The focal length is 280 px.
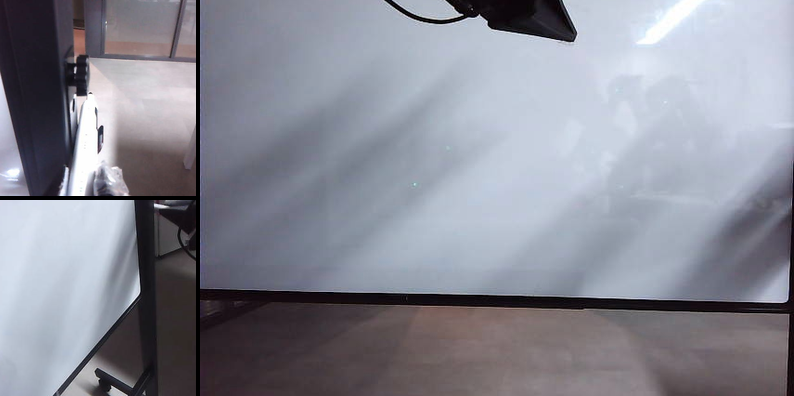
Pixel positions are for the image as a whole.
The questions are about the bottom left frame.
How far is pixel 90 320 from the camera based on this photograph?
0.481 m

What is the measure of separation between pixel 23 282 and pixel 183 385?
1.002 m

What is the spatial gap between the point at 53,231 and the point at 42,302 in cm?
9.2

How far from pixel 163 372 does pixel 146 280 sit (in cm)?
73.5

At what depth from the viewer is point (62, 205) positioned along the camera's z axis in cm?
34.6

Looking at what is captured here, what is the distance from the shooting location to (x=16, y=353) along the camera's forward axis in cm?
36.5

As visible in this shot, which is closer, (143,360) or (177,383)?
(143,360)

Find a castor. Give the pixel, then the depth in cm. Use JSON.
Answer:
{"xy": [105, 385], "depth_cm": 116.6}

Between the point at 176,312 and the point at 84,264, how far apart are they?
3.663 ft

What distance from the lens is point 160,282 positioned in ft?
5.359

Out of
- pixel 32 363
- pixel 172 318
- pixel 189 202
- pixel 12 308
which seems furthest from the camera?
pixel 172 318

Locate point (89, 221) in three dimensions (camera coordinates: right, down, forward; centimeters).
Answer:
(-1.2, -10.6, 39.7)

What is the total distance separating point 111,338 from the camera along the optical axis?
139.7cm

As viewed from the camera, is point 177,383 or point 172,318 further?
point 172,318

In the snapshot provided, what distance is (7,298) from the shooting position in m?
0.325

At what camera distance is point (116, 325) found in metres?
0.572

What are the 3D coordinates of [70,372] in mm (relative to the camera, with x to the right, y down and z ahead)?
(-48, 127, 484)

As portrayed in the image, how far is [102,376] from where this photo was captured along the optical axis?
3.711 ft
